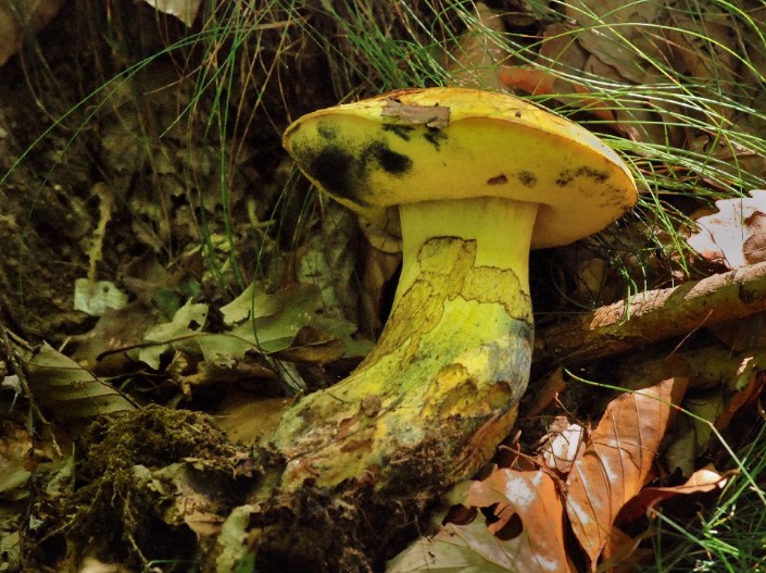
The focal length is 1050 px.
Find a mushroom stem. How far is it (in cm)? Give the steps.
Pixel: (429, 357)
Opposite edges: (334, 485), (525, 202)
Apparent span = sqrt((525 - 334)^2 + (485 - 202)^2) = 341 px
Real span: about 10.9 cm
Distance from the camera = focal length * real span / apparent span = 1050 * 10.9 / 341 = 33.6 cm
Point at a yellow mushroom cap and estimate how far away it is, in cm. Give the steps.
Pixel: (463, 157)
Opposite edges: (287, 134), (632, 183)
Apparent span = sqrt((632 - 287)^2 + (183 - 134)^2) = 348 px
Real span: about 11.2 cm
Distance from the camera = focal length * real span / apparent span = 1050 * 11.2 / 348 = 33.8 cm
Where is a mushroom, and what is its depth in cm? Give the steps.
Pixel: (448, 271)
Opposite edges: (379, 483), (497, 95)
Apparent span = sqrt((497 - 379)^2 + (483 - 95)^2) = 406 px
Real span: about 13.1 cm
Distance from the camera = focal length * real span / apparent span = 1050 * 13.1 / 406 = 33.9 cm
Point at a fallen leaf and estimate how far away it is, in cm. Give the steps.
Pixel: (70, 386)
Opposite edges: (14, 345), (135, 409)
Apparent span = sqrt((135 - 14)^2 + (409 - 345)^2) = 137 px
Real span: about 4.6 cm
Distance from the camera = focal length * real span / apparent span = 1050 * 4.6 / 137 = 35.3 cm
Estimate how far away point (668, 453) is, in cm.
34.1
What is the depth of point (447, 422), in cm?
32.3
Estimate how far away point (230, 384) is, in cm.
37.8
